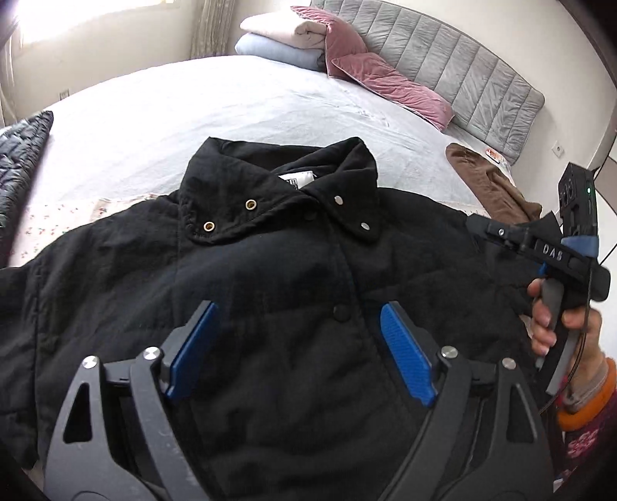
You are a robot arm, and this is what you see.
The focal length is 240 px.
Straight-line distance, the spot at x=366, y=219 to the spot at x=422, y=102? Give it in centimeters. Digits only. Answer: 102.0
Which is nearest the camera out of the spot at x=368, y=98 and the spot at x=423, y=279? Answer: spot at x=423, y=279
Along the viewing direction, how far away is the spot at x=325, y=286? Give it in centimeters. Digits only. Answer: 18.4
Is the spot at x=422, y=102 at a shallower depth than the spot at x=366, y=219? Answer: No
